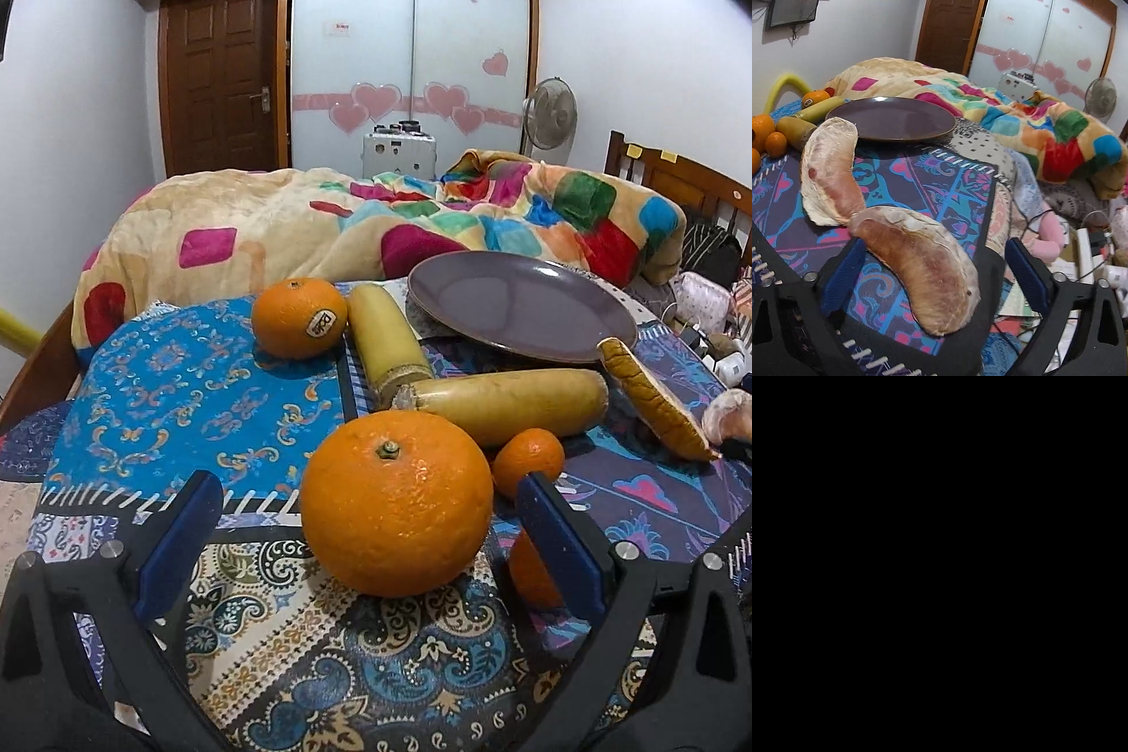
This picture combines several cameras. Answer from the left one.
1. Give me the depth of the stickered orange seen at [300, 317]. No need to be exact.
8 inches from the camera.
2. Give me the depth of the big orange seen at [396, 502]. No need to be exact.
4 inches from the camera.
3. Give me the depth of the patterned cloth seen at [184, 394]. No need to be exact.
8 inches from the camera.
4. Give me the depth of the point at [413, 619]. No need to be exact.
4 inches from the camera.
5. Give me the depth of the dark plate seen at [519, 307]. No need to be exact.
11 inches from the camera.
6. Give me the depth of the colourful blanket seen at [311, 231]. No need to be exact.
20 inches from the camera.
